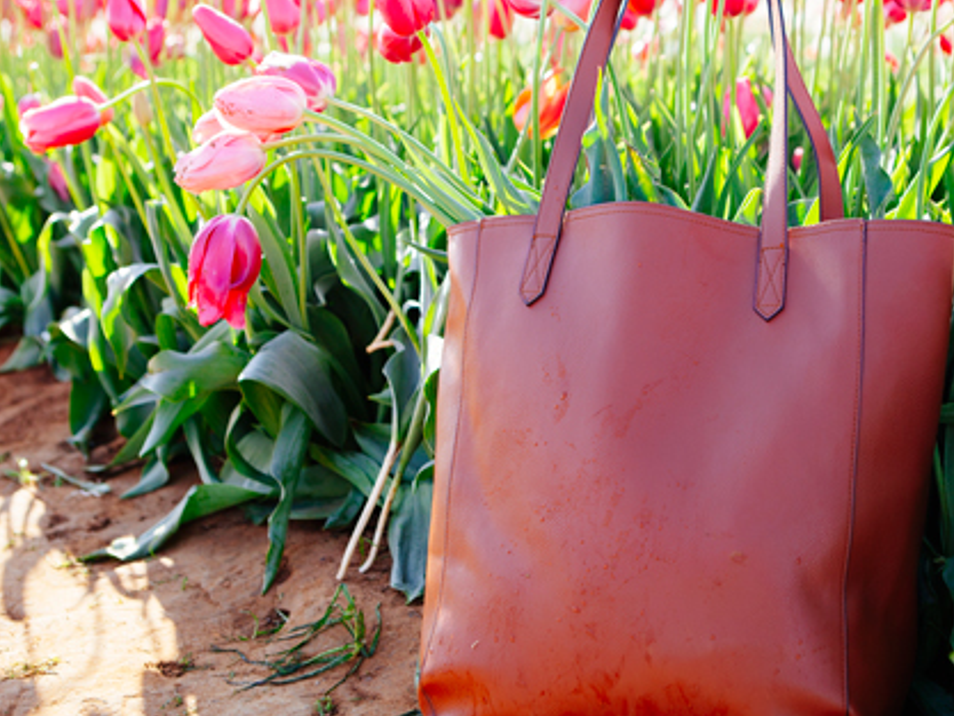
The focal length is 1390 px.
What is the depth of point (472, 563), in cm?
86.2
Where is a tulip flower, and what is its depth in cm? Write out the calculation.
Location: (223, 268)
Opposite edges: (216, 321), (232, 213)
Apparent span = √((232 - 216)² + (321 - 213)²) = 109 px
True span ≈ 8.0 cm
Depth = focal length · true span / apparent span = 1390 · 8.0 / 109 = 102.0 cm
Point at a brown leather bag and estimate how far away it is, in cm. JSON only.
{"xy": [680, 465], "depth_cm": 82.4}
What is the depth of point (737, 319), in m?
0.831
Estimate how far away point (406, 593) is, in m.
1.137
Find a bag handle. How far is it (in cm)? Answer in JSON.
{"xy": [776, 140], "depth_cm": 84.1}
